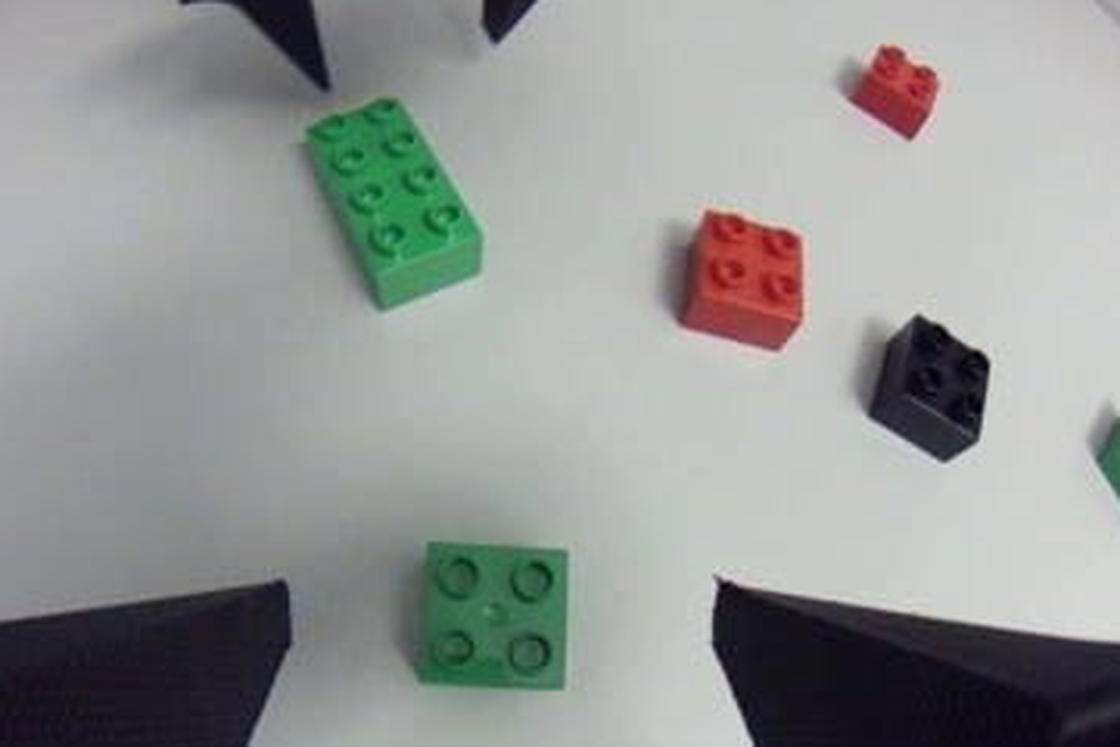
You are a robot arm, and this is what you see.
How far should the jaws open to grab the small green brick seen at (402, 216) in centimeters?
3.1 centimetres.
